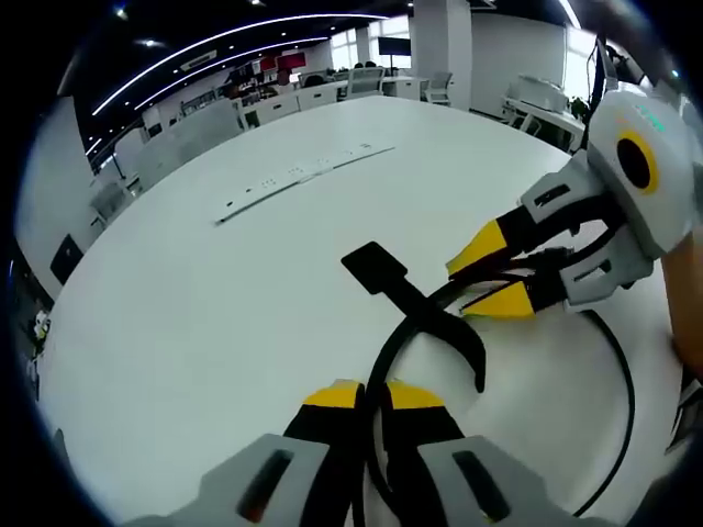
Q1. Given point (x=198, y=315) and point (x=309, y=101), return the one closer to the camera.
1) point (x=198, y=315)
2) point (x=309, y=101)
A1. 1) point (x=198, y=315)

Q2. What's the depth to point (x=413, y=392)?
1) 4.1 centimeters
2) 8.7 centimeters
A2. 2) 8.7 centimeters

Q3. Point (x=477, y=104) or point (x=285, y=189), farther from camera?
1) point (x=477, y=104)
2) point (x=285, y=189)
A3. 1) point (x=477, y=104)

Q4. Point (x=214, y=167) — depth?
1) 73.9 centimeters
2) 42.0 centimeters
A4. 2) 42.0 centimeters

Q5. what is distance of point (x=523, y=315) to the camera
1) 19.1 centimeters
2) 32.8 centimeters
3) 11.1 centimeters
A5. 3) 11.1 centimeters

